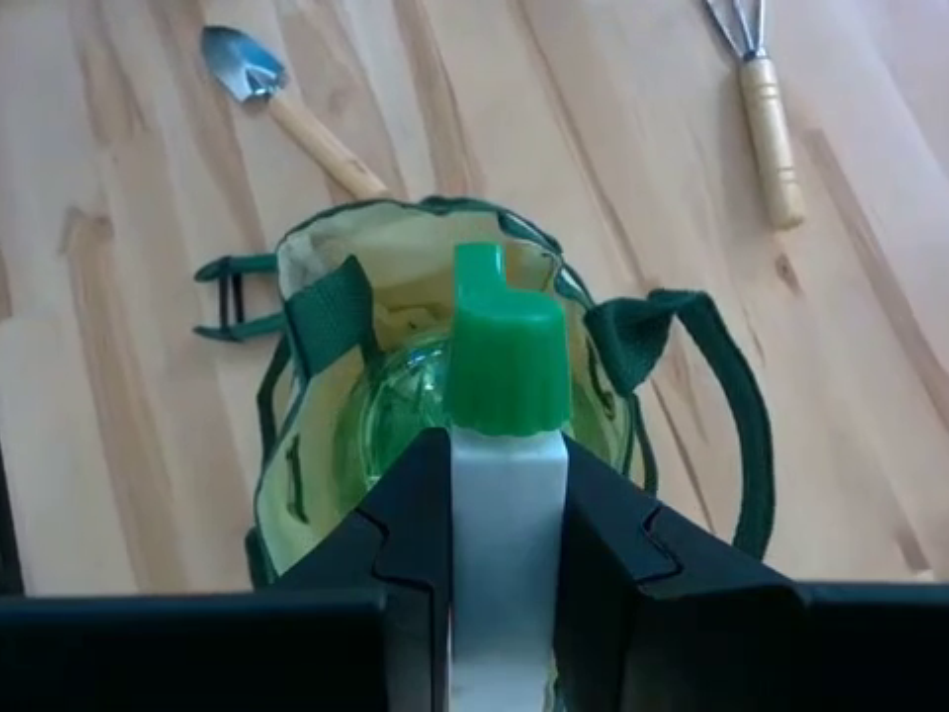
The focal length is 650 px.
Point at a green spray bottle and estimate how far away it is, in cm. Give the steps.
Pixel: (507, 366)
Edges: (451, 477), (566, 477)
Span in the image = 566 - 451 = 115 px
Real span ≈ 1.4 cm
Depth = focal length × real span / span in the image = 650 × 1.4 / 115 = 7.9 cm
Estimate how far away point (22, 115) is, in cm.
41.1
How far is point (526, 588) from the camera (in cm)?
8.4
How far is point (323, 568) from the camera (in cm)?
6.2
